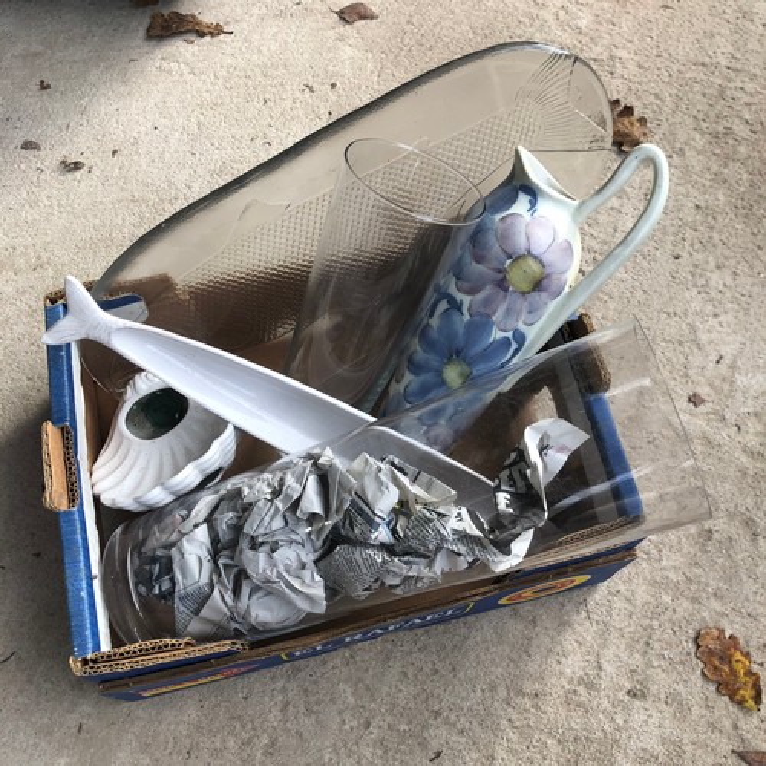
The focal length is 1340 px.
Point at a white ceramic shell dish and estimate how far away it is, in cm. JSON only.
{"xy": [160, 448], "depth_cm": 111.8}
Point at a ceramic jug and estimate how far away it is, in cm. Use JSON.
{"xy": [515, 276], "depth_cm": 102.5}
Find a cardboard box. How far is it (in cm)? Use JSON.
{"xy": [236, 654], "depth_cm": 102.5}
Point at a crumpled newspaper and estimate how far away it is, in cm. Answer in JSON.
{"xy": [336, 535], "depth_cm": 99.8}
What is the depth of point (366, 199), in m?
1.031
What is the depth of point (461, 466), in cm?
104.9
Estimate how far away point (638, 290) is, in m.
1.411
